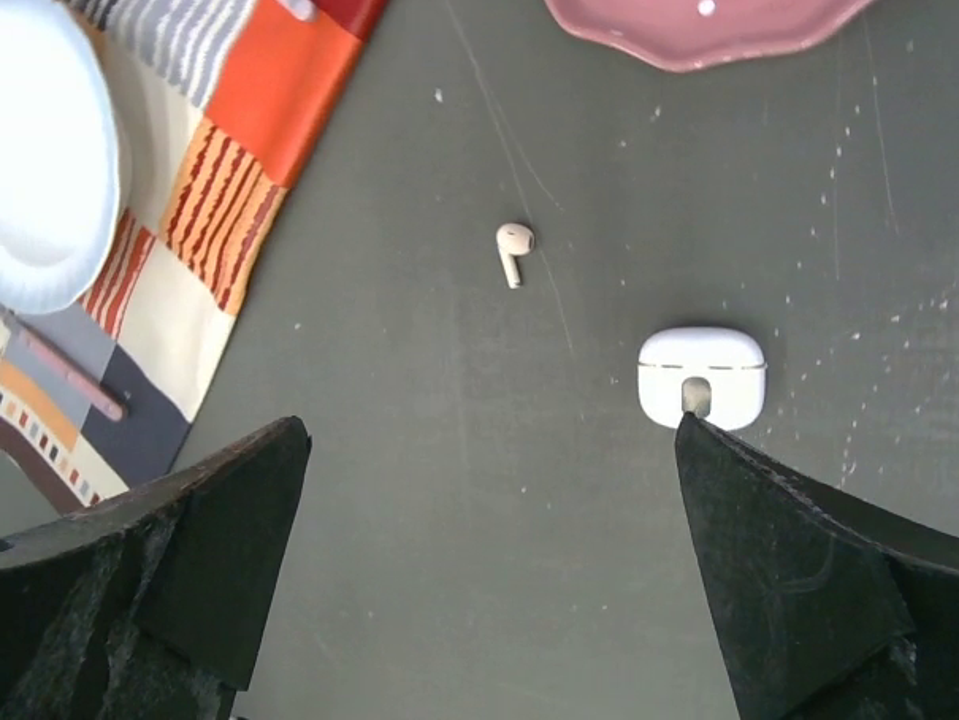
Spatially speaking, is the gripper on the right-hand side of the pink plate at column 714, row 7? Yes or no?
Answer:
No
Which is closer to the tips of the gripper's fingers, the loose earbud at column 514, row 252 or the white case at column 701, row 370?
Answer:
The white case
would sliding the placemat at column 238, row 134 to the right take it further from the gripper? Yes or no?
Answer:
No
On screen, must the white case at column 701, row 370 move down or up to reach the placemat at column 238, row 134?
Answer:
Up
